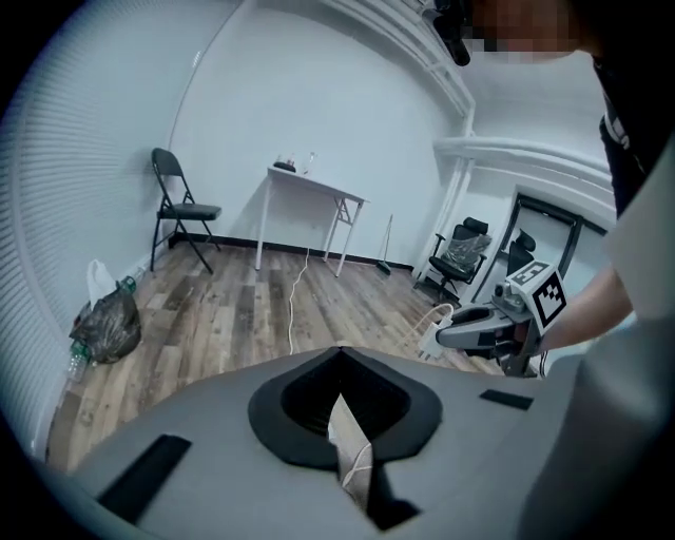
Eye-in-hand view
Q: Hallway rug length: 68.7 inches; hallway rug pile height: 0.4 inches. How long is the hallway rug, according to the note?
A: 68.7 inches
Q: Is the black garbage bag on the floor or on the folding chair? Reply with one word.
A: Floor
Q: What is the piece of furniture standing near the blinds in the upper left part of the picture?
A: A black folding chair
Q: How far into the scene is the spot seen at <314, 184>, counting from the camera? Tell me briefly.
A: 3.5 ft from the camera.
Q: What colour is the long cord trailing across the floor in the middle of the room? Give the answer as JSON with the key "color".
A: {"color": "white"}
